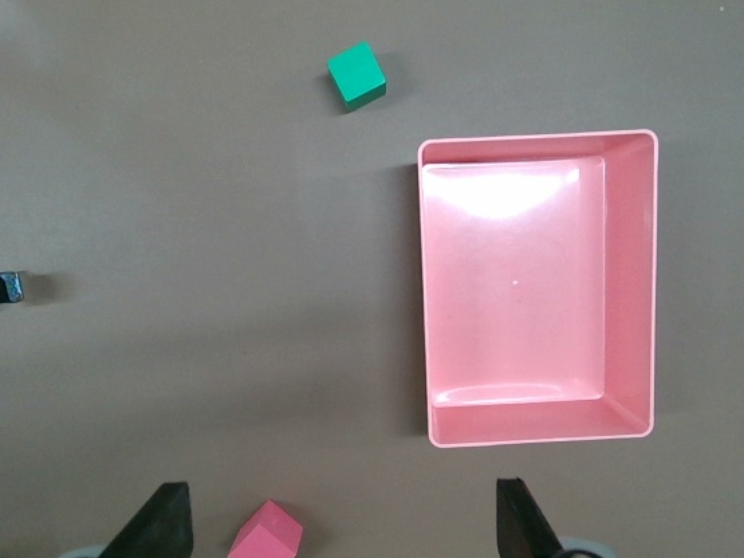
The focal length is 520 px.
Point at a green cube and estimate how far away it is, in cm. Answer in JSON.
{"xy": [355, 71], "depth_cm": 55.4}
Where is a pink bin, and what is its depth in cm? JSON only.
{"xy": [538, 223], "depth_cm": 61.9}
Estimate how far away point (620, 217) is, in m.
0.593
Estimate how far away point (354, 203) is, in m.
0.617
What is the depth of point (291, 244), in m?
0.624
